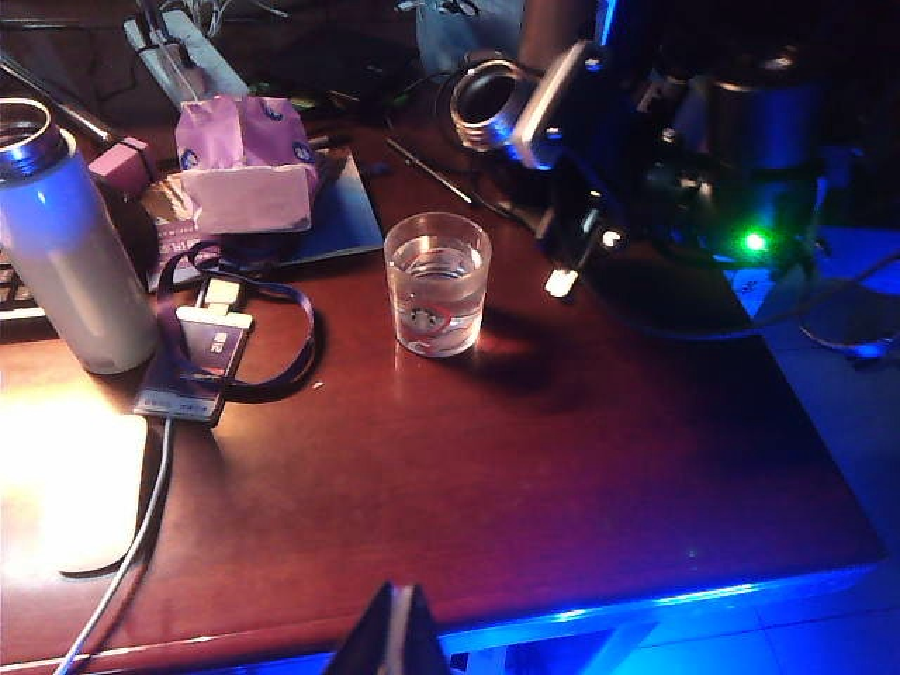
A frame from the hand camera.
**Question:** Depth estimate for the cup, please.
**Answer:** 48.7 centimetres

